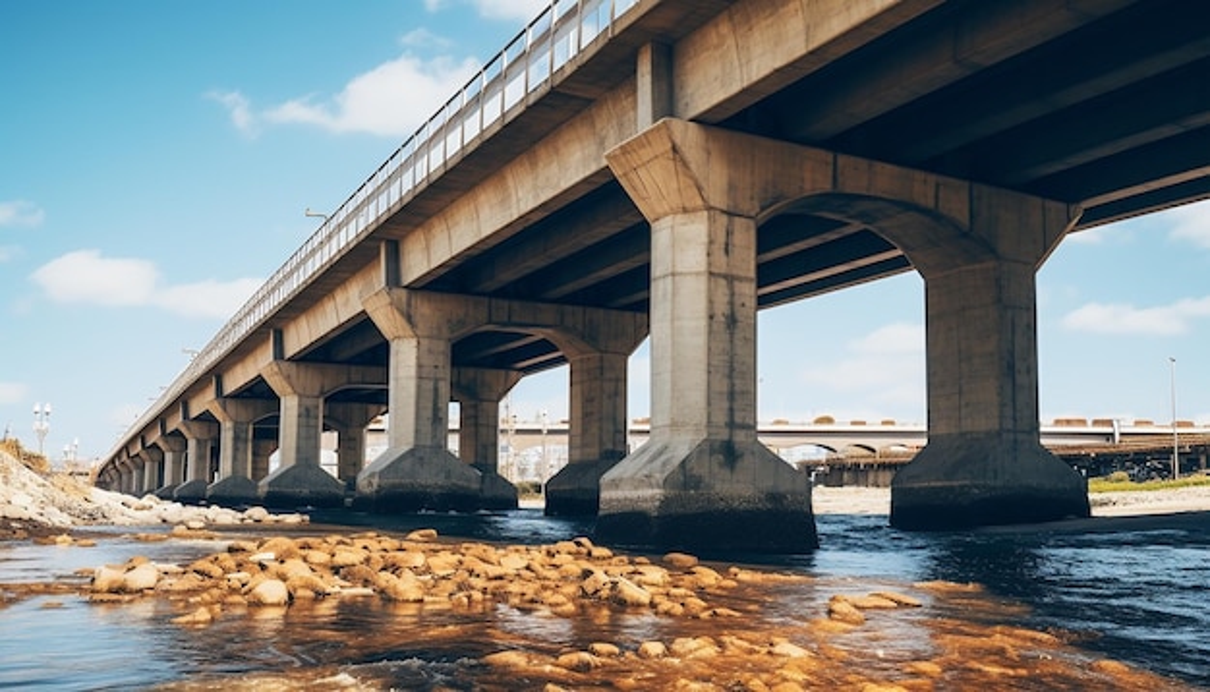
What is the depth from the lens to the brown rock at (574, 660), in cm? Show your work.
Edges: (554, 661), (600, 661)
Actual size across the line of sight: about 35.3 cm
Apparent size = 600 - 554 = 46 px
Focal length: about 1130 px
Distance from the camera = focal length * actual size / apparent size = 1130 * 35.3 / 46 = 867.2 cm
